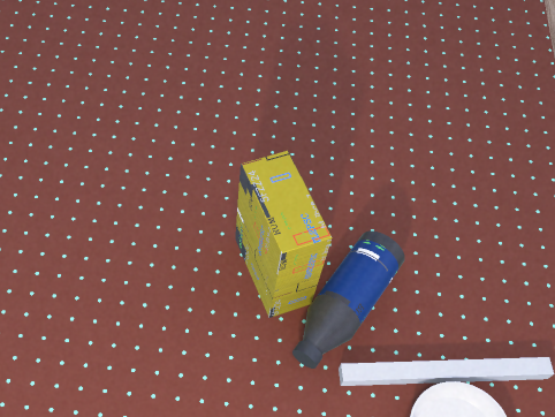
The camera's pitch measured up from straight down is 33°.
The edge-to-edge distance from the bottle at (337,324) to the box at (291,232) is 4 mm.
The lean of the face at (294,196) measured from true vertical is 90°.
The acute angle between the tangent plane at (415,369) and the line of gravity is 90°.
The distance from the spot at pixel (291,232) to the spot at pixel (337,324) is 127 mm.
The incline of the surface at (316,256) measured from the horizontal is 90°.
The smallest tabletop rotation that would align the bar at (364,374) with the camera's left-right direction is 5°.
